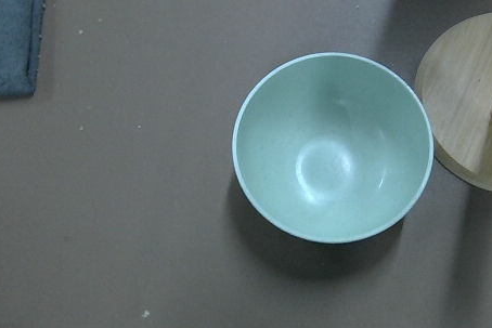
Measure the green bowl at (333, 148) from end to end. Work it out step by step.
Physical span ~ 13.4 cm
Edges: (243, 103), (422, 193)
Span in the image = sqrt((422 - 243)**2 + (193 - 103)**2) = 200 px
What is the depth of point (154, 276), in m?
0.372
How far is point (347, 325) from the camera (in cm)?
36.3
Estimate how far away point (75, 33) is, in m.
0.414
